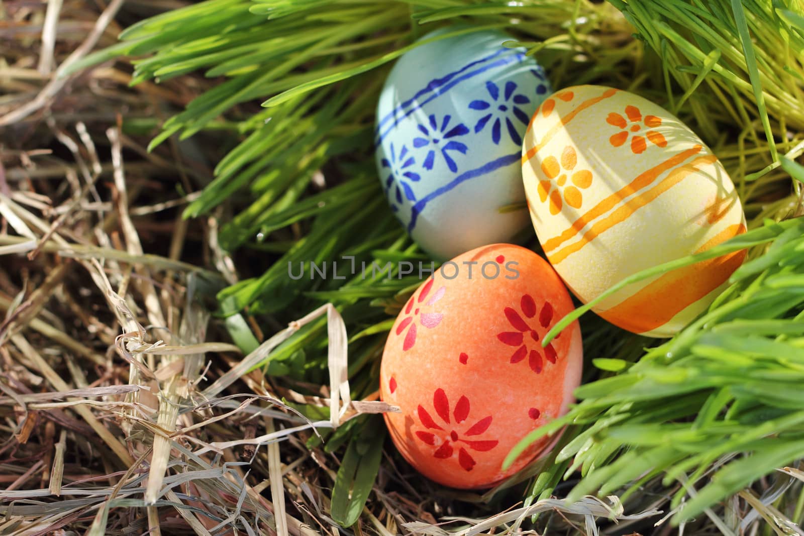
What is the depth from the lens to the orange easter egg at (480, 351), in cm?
37.6
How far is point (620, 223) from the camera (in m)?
0.371
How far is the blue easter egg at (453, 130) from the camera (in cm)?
39.2
